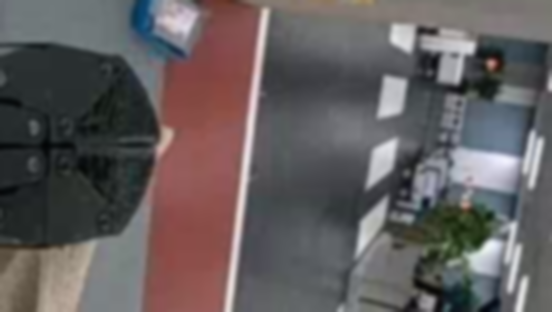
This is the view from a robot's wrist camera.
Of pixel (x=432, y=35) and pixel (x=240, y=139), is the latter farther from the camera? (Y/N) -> N
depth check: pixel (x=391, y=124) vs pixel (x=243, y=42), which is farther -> pixel (x=391, y=124)
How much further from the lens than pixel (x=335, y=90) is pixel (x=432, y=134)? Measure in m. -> 8.11m
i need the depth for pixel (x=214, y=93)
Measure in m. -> 2.62m
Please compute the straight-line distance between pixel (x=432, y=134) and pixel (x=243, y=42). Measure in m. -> 10.62m
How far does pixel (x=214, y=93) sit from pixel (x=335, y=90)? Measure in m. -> 2.09m
